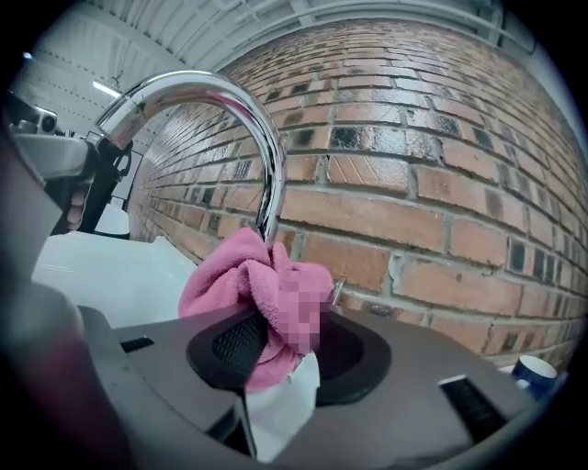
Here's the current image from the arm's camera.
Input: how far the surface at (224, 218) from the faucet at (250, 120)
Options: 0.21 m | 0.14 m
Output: 0.21 m
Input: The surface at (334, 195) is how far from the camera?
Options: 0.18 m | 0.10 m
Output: 0.18 m
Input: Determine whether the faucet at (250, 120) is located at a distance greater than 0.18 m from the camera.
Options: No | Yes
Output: No
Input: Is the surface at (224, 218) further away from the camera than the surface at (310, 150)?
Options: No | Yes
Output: Yes
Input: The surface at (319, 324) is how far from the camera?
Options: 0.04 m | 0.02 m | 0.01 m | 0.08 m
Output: 0.08 m
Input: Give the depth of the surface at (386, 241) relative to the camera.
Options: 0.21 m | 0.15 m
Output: 0.15 m
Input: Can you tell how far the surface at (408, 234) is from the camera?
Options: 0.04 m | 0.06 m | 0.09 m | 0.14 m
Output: 0.14 m
